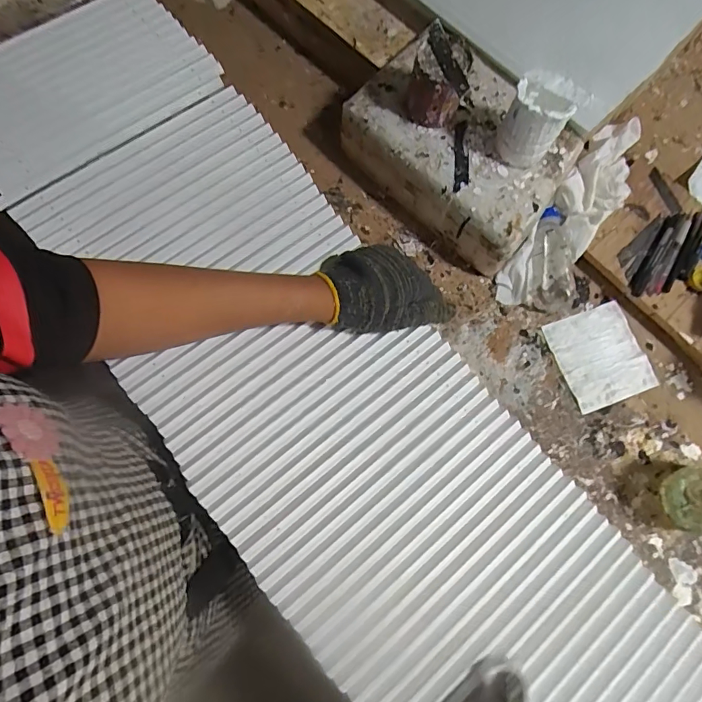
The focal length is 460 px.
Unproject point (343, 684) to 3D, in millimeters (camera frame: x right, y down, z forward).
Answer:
(-7, 297, 413)

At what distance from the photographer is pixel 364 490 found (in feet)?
1.502

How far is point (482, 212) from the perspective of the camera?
556 mm

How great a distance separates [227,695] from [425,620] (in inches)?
41.48

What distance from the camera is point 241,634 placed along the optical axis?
119.9 centimetres

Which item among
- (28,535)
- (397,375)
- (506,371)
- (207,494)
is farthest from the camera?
(506,371)

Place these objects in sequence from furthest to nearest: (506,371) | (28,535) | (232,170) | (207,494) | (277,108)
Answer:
(277,108), (506,371), (232,170), (207,494), (28,535)

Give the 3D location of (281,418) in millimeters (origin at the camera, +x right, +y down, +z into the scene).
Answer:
(-70, 68, 469)

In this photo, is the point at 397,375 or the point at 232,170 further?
the point at 232,170

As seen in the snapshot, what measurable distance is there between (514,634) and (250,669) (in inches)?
40.32

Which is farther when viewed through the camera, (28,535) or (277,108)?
(277,108)

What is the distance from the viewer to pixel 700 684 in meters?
0.448

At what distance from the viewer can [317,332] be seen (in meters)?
0.490

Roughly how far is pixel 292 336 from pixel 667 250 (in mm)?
522

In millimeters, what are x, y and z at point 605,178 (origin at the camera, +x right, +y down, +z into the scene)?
(341, -231, 622)

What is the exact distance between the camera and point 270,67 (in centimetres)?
69.4

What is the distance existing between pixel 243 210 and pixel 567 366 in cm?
45.7

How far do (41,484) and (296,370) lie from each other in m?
0.264

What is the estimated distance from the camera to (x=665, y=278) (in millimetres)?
621

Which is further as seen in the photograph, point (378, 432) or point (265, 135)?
point (265, 135)

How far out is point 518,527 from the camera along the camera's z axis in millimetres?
466

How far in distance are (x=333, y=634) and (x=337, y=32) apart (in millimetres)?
739

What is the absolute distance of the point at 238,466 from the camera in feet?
1.484
